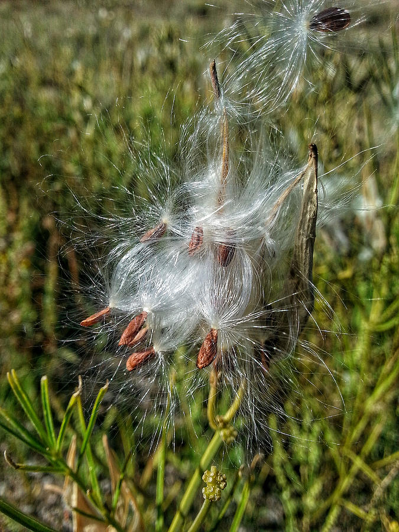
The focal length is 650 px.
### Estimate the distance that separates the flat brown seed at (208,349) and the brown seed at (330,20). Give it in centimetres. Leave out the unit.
5.7

